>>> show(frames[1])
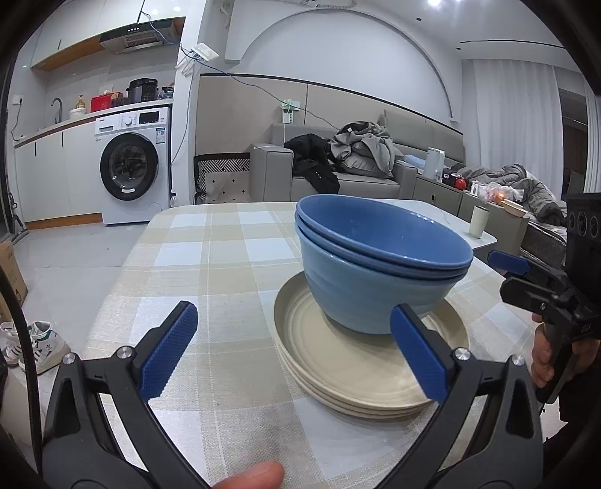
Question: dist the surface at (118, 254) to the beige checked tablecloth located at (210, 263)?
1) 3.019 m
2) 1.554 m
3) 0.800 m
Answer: 2)

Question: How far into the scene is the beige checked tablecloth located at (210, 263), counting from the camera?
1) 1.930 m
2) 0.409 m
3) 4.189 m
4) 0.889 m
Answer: 2)

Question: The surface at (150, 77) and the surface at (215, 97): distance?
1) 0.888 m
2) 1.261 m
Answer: 1)

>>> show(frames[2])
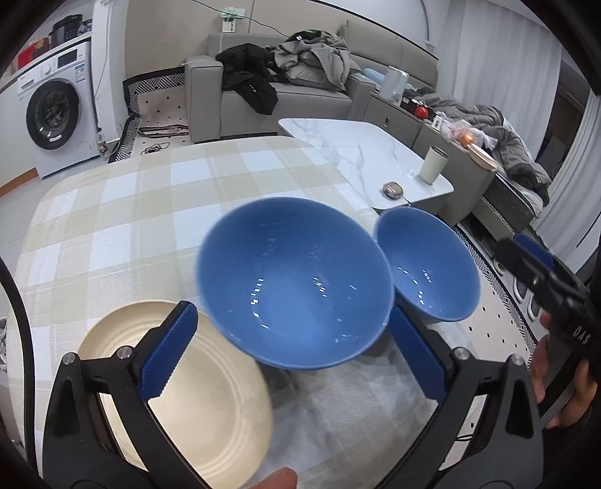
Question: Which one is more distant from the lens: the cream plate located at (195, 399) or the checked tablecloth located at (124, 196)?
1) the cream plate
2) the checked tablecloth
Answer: 2)

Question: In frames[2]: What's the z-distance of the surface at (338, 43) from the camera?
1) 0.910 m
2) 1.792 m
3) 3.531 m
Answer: 2)

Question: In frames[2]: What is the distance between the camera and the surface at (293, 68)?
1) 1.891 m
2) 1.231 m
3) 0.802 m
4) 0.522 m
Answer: 1)

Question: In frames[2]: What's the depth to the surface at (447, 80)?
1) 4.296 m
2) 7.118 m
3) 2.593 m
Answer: 3)

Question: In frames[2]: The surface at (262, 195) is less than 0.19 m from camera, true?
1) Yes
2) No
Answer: 2)

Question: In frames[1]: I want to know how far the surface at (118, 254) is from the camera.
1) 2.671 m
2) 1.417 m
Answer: 2)

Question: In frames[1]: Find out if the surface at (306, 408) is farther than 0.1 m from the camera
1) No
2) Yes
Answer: 2)

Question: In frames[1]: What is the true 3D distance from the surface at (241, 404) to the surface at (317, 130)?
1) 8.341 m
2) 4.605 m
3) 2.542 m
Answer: 3)

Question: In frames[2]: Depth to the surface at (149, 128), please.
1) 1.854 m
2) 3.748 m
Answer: 1)

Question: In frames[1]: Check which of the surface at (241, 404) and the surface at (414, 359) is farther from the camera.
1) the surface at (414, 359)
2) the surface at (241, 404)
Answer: 2)

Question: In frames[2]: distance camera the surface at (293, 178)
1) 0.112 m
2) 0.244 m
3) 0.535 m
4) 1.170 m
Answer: 3)

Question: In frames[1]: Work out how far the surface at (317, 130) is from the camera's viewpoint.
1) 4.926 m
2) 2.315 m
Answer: 2)

